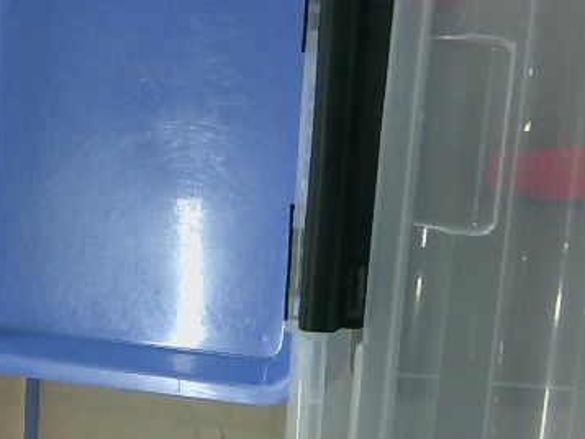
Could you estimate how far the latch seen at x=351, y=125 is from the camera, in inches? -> 13.0 inches
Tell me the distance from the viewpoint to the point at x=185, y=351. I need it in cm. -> 52.4 centimeters
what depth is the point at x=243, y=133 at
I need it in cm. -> 50.6 centimeters
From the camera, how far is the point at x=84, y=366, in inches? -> 20.0 inches
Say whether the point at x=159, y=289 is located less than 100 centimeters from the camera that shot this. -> yes
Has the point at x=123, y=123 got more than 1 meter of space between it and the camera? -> no
